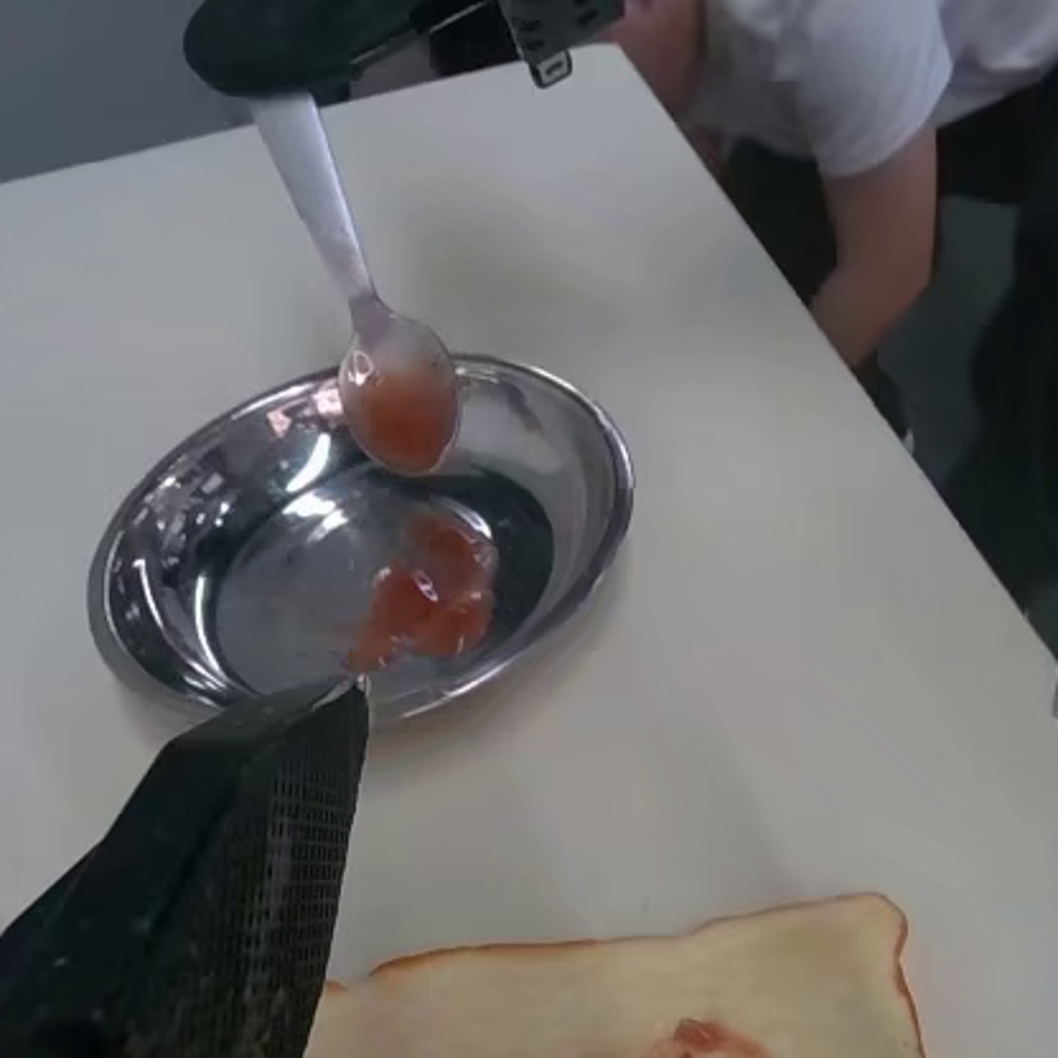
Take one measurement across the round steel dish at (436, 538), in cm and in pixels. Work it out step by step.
Real size: about 13.6 cm
Endpoints: (91, 577), (629, 517)
Size in pixels = sqrt((629 - 91)^2 + (577 - 517)^2) = 541 px
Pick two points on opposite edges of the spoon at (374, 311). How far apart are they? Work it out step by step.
Real size: about 8.8 cm
Endpoints: (309, 95), (423, 472)
Size in pixels = sqrt((423 - 309)^2 + (472 - 95)^2) = 394 px
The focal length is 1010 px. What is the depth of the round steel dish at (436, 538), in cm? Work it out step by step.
Distance from the camera = focal length * real size / size in pixels = 1010 * 13.6 / 541 = 25.4 cm
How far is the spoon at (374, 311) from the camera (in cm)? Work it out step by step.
Distance from the camera = focal length * real size / size in pixels = 1010 * 8.8 / 394 = 22.6 cm
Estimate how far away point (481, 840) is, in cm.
21.1
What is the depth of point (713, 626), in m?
0.24
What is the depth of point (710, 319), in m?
0.33
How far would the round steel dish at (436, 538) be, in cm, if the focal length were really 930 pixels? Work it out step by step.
Distance from the camera = focal length * real size / size in pixels = 930 * 13.6 / 541 = 23.4 cm
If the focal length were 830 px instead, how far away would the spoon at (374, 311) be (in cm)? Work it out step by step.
Distance from the camera = focal length * real size / size in pixels = 830 * 8.8 / 394 = 18.5 cm
